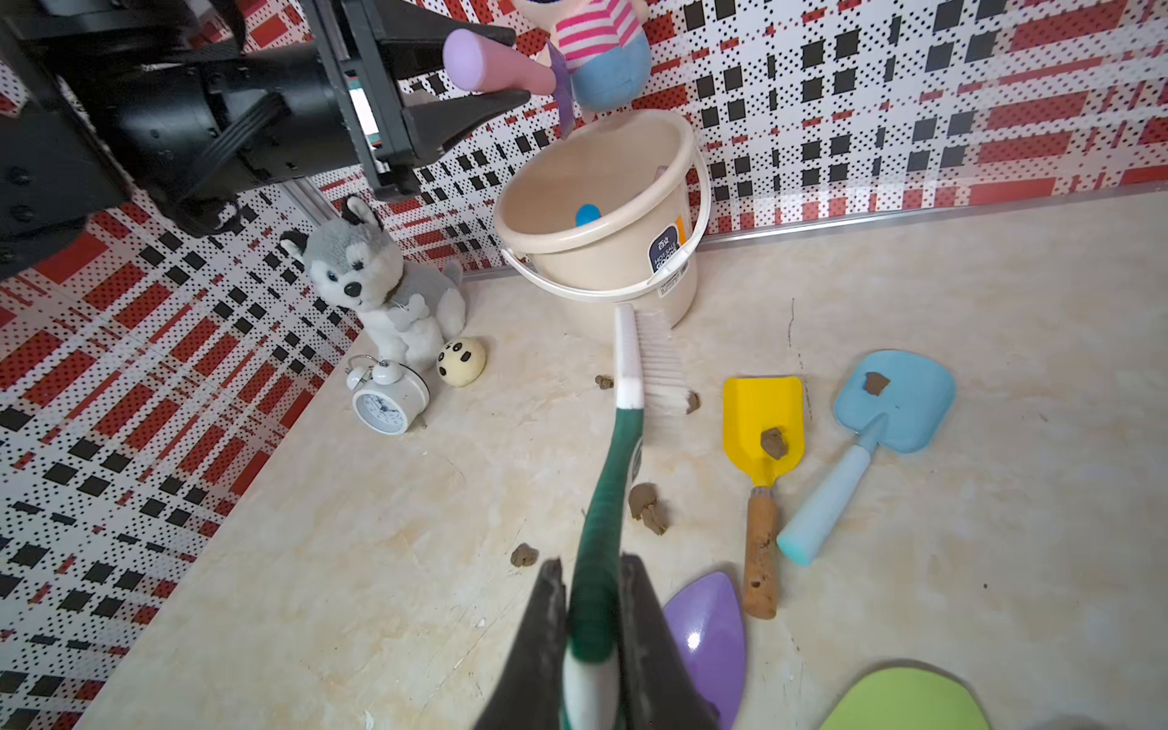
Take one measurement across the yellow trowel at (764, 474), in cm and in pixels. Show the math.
True size ≈ 19.0 cm
Opposite edges: (762, 378), (769, 618)
Size in pixels = √((769 - 762)² + (618 - 378)²) = 240 px
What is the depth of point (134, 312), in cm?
55.2
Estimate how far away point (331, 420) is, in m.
0.65
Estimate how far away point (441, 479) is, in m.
0.49
